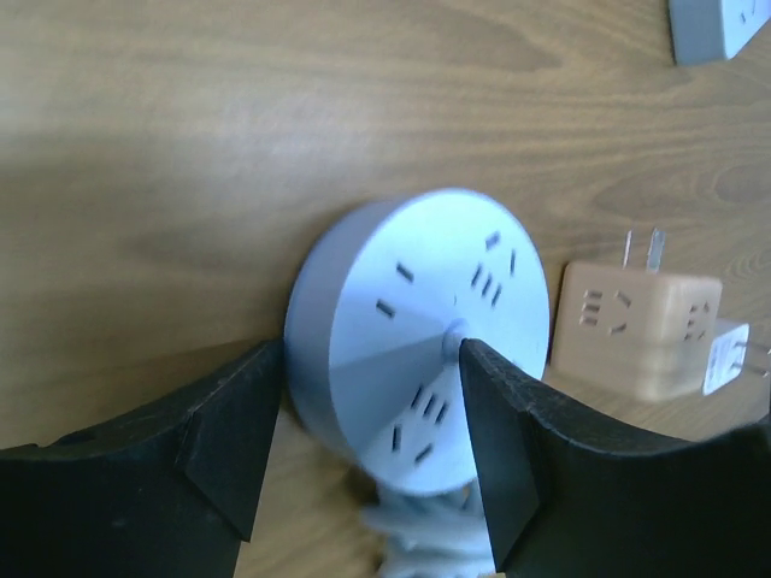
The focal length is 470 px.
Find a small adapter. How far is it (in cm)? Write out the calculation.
Pixel: (635, 328)
Endpoints: (560, 298), (714, 327)
Size in the image = sqrt((714 - 560)^2 + (327 - 298)^2) = 157 px
Actual size: about 7.2 cm
Depth = focal length * actual size / size in the image = 470 * 7.2 / 157 = 21.6 cm
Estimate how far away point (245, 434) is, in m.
0.115
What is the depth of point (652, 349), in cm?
20.2
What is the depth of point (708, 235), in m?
0.343
